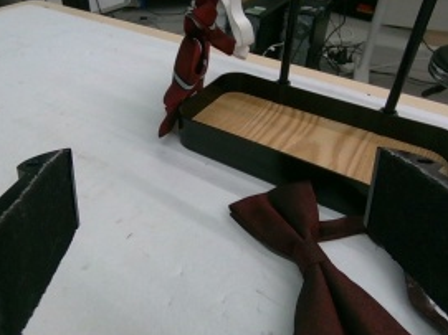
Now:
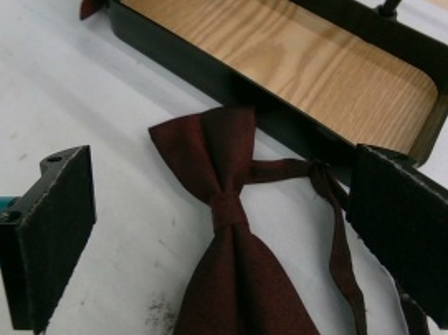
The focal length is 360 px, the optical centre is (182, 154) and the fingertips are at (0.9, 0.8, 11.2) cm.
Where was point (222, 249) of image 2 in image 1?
[316, 280]
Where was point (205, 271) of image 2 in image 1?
[307, 300]
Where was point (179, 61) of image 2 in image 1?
[241, 157]
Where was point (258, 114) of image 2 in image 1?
[314, 188]
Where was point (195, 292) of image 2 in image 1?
[303, 318]
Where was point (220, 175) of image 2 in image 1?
[298, 229]
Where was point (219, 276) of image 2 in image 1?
[320, 300]
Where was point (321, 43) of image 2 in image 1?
[345, 139]
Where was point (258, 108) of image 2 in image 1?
[313, 182]
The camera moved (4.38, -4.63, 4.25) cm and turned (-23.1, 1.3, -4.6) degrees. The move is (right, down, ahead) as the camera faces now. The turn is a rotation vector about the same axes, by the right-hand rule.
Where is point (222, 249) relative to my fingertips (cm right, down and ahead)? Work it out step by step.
Match in image 1: (316, 280)
Lens distortion: small
Corrected for the turn = (316, 280) rotated by (23.1, -1.3, 4.6) degrees = (295, 139)
Parallax in y = 139 − 249 = -110 px
Pixels from centre = 139 − 154 = -15 px
Depth = (focal length × move down − pixels from centre × move ahead) / parallax = (360 × (-4.63) − (-15) × 4.25) / (-110) = (-1666.8 − (-63.75)) / (-110) = -1603.05 / (-110) = 14.6 cm
Right of the camera = (x − centre x) × depth / focal length = (222 − 182) × 14.6 / 360 = 1.6 cm
Down from the camera = (y − centre y) × depth / focal length = (249 − 154) × 14.6 / 360 = 3.9 cm
Offset = (right, down, depth) − fingertips = (1.6, 3.9, 14.6) − (0.9, 0.8, 11.2) = (0.7, 3.1, 3.4) cm
Between the fingers? no
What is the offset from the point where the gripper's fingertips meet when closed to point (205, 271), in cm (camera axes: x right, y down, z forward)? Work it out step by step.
Match in image 1: (307, 300)
Lens distortion: small
Corrected for the turn = (307, 300) rotated by (23.1, -1.3, 4.6) degrees = (283, 155)
Parallax in y = 155 − 271 = -116 px
Pixels from centre = 155 − 154 = 1 px
Depth = (focal length × move down − pixels from centre × move ahead) / parallax = (360 × (-4.63) − 1 × 4.25) / (-116) = (-1666.8 − 4.25) / (-116) = -1671.05 / (-116) = 14.4 cm
Right of the camera = (x − centre x) × depth / focal length = (205 − 182) × 14.4 / 360 = 0.9 cm
Down from the camera = (y − centre y) × depth / focal length = (271 − 154) × 14.4 / 360 = 4.7 cm
Offset = (right, down, depth) − fingertips = (0.9, 4.7, 14.4) − (0.9, 0.8, 11.2) = (0.0, 3.9, 3.2) cm
Between the fingers? no
